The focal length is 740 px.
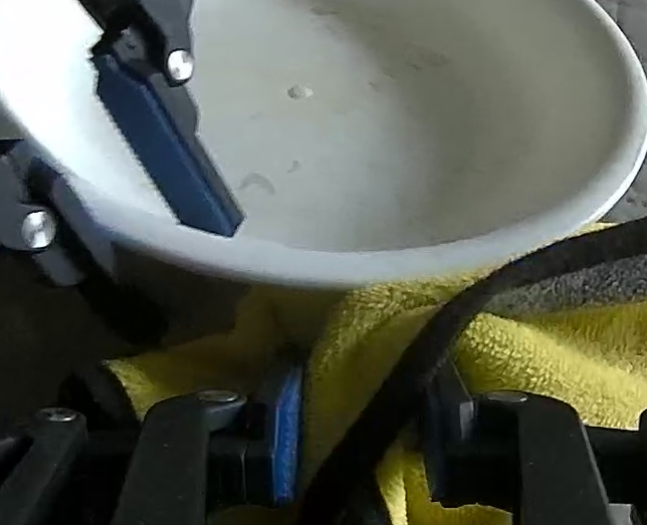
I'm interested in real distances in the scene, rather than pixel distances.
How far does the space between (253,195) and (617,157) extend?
0.105m

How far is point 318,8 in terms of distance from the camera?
0.976 feet

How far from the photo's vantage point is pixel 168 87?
165mm

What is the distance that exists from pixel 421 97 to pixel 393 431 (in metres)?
0.172

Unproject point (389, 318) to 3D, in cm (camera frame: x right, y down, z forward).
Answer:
(1.2, 1.1, 14.0)

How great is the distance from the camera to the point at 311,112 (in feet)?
0.832

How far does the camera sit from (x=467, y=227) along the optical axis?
0.684ft

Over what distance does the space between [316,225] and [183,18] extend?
0.251ft

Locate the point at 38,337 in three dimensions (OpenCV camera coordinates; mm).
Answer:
(-75, 21, 187)

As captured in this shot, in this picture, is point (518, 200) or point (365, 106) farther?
point (365, 106)

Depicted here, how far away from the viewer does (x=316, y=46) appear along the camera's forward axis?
28.1cm

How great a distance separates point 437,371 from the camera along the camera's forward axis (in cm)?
12.6

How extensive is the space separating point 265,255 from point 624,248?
0.073m

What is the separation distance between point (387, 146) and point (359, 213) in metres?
0.035

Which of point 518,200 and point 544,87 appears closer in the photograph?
point 518,200

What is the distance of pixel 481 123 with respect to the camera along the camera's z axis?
25.5cm

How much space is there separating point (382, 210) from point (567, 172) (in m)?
0.056

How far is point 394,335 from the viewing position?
0.136m

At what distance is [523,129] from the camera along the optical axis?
0.794ft

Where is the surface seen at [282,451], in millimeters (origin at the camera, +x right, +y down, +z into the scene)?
(-6, 27, 103)
